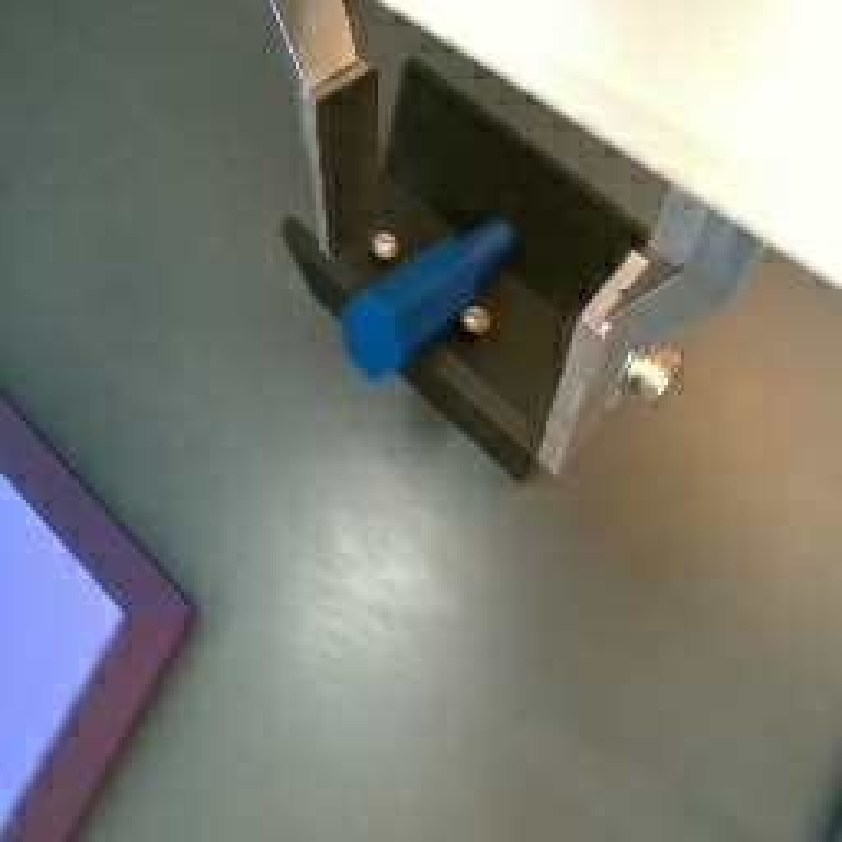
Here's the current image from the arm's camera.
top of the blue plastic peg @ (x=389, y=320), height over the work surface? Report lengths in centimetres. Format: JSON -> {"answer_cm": 9}
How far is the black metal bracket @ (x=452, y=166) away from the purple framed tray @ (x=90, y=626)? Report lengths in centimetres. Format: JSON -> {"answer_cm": 20}
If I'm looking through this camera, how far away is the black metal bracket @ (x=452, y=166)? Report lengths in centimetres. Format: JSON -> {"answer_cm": 23}
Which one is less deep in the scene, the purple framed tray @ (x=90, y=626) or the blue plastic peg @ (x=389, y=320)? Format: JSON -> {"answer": "blue plastic peg"}
